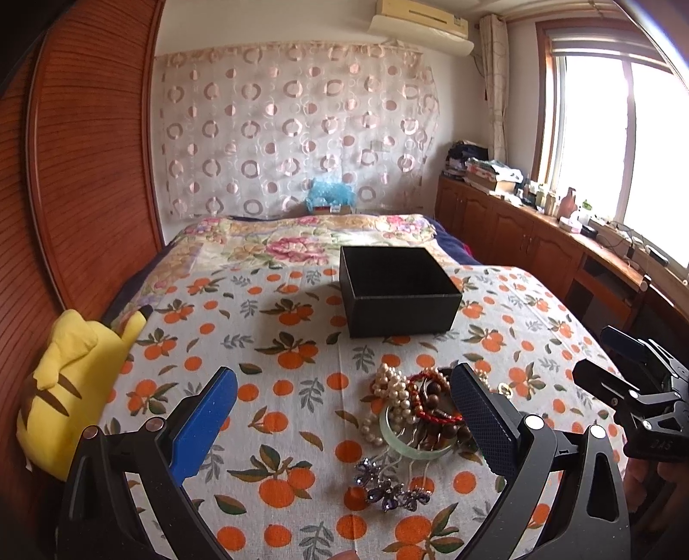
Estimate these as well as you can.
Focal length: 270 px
Input: Is point x=263, y=103 further away from the camera than the orange-print bedspread at x=275, y=345? True or false?
Output: True
Input: Hey, which is nearer the camera, point x=159, y=226 or point x=337, y=130?
Output: Point x=159, y=226
Input: Which would the camera see as farther away: point x=268, y=380 or point x=488, y=184?
Output: Point x=488, y=184
